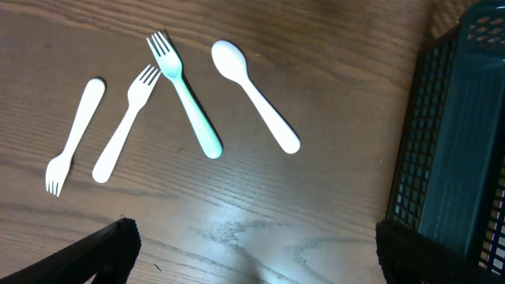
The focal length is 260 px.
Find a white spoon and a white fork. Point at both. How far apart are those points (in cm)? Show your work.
White spoon: pixel (229, 57), depth ≈ 30.2 cm
White fork: pixel (143, 85), depth ≈ 30.9 cm
Difference in the image plane ≈ 10.9 cm
Depth difference = 30.9 - 30.2 = 0.7 cm
Straight-line distance = √(difference in the image plane² + depth difference²) = √(10.9² + 0.7²) = 10.9 cm
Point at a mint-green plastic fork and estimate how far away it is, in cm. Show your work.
Pixel: (169, 61)
Edges: (155, 33), (217, 157)
Apparent size = √((217 - 155)² + (157 - 33)²) = 139 px
Actual size ≈ 16.6 cm
Depth = focal length × actual size / apparent size = 260 × 16.6 / 139 = 31.1 cm
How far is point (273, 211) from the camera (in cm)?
31.8
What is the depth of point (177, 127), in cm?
31.5
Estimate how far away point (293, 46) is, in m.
0.30
